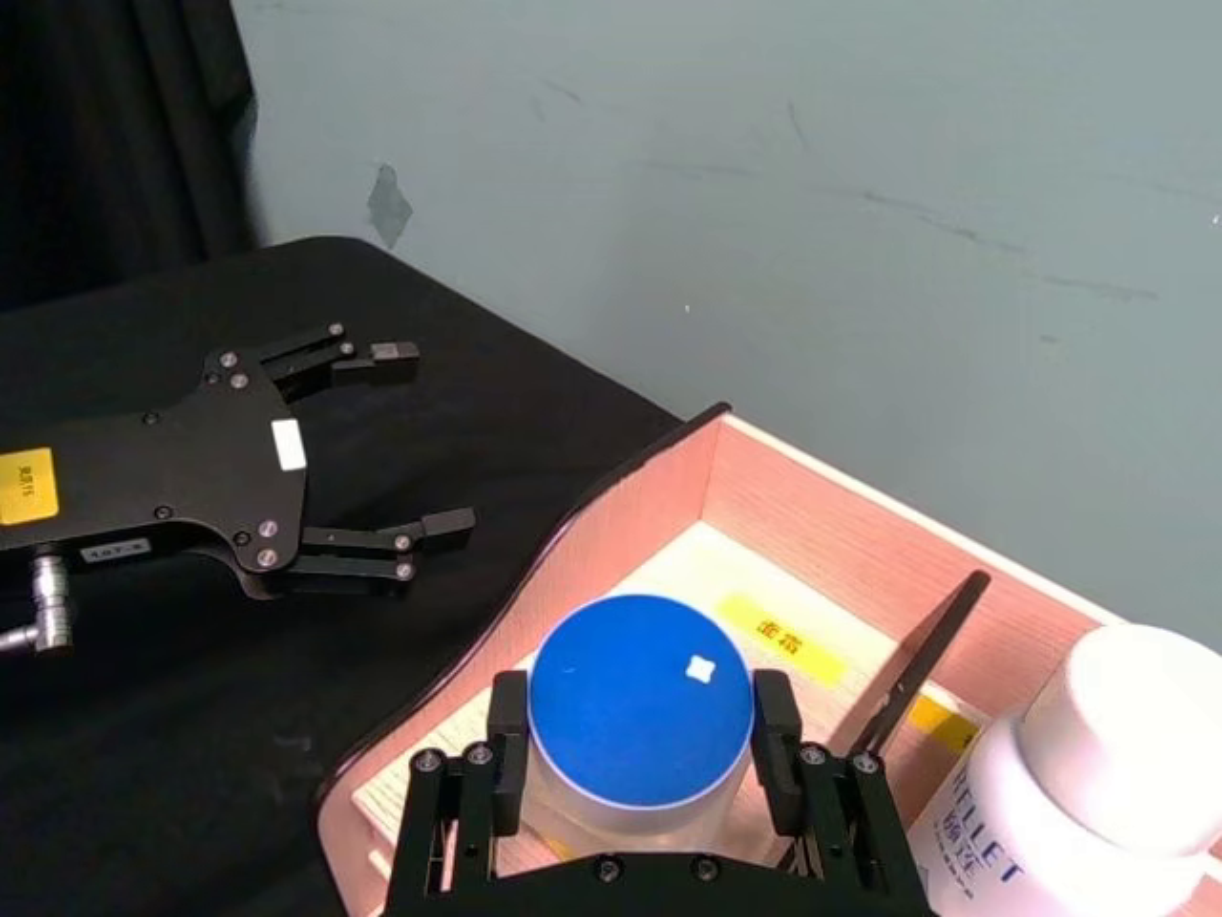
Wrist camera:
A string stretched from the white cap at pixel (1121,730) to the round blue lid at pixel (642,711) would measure 3.3 inches.
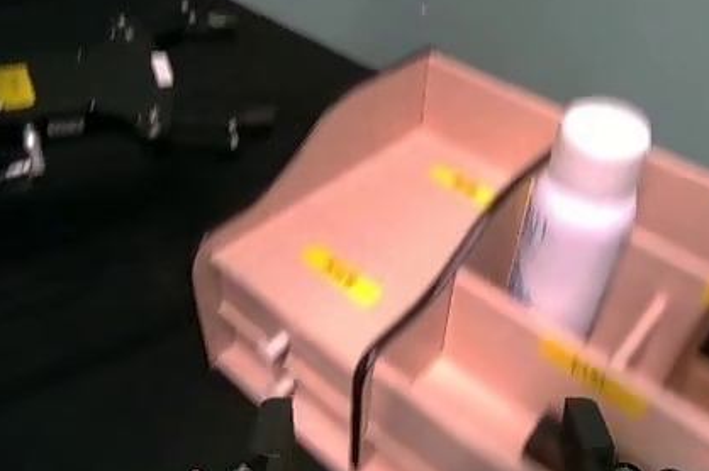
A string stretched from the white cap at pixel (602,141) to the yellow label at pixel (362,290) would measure 5.5 inches.
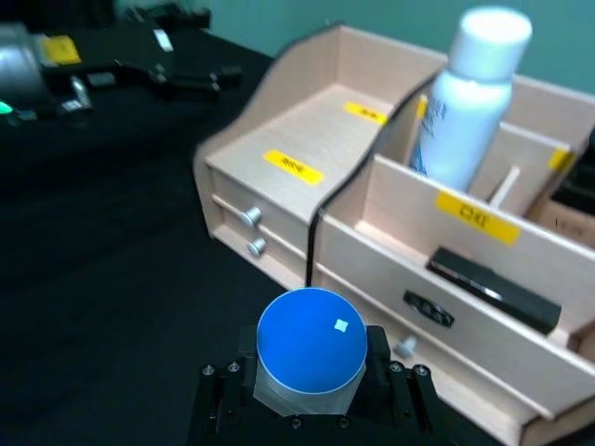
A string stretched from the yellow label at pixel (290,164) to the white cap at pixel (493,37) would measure 5.8 inches.
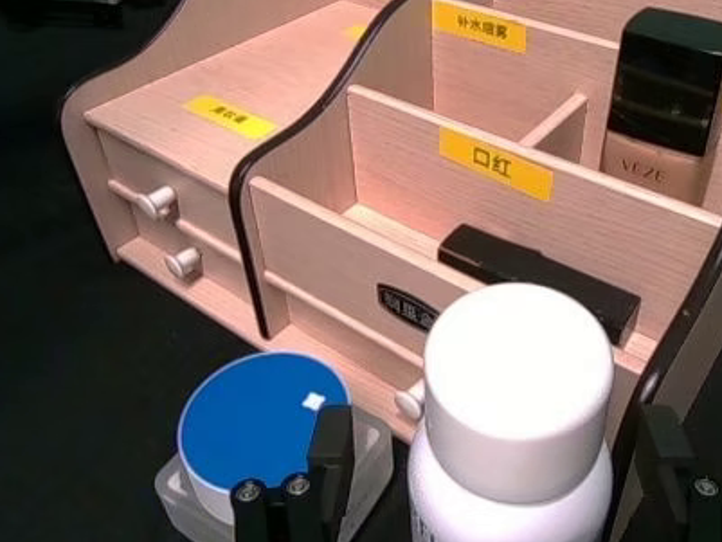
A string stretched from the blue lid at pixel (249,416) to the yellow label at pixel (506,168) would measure 4.8 inches.
